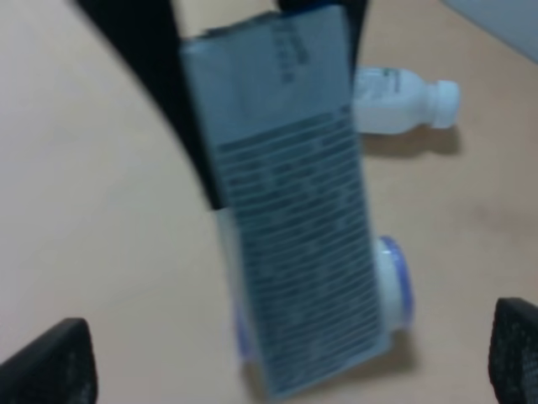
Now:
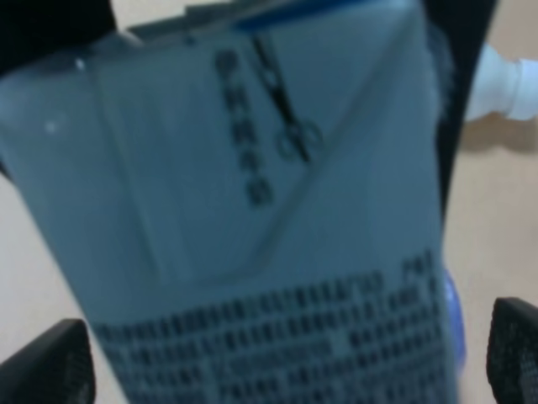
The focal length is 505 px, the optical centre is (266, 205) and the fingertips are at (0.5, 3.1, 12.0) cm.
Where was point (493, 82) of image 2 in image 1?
[418, 99]
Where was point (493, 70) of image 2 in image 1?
[416, 89]
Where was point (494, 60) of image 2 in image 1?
[417, 82]
